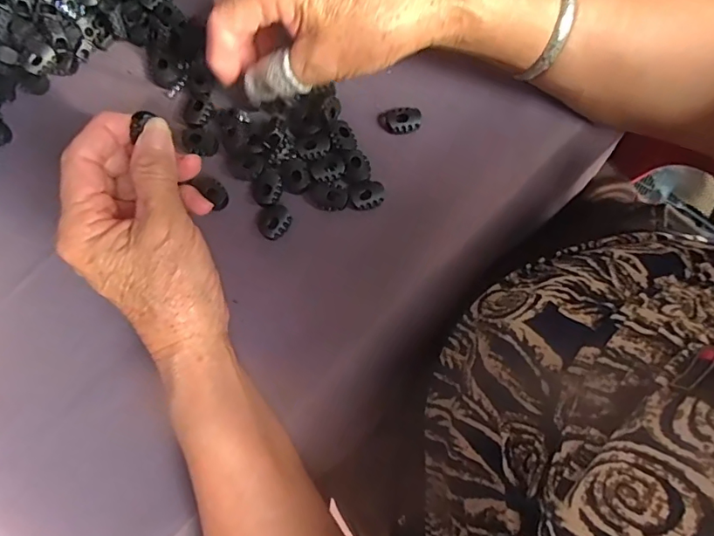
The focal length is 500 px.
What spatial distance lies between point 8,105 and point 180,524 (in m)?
0.293

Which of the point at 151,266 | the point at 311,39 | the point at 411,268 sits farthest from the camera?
the point at 411,268

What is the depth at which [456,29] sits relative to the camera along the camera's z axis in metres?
0.270

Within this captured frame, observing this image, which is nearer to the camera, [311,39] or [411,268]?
[311,39]

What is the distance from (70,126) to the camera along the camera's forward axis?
34.2cm

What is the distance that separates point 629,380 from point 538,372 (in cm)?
5.1

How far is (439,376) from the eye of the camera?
0.335m

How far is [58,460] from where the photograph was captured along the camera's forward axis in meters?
0.301

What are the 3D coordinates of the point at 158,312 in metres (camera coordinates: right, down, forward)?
(-0.096, 0.022, 0.242)

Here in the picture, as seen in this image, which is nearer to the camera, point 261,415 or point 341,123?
point 261,415

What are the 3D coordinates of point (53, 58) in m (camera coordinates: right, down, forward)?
(-0.199, -0.138, 0.331)

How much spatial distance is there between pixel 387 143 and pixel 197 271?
0.149 m

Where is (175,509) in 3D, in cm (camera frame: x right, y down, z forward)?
(-10.7, 14.1, 29.5)

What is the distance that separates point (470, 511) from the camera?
0.284 meters

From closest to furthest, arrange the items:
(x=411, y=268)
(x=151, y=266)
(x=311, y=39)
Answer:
(x=151, y=266) → (x=311, y=39) → (x=411, y=268)

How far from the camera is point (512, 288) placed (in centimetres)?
34.0

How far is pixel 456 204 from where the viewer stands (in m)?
0.322

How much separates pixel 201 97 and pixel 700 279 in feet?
1.045

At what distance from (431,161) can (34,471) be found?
1.008 feet

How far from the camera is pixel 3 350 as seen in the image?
312 mm

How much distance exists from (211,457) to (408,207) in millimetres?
182

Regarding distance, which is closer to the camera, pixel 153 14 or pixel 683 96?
pixel 683 96

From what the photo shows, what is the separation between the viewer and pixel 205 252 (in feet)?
0.850
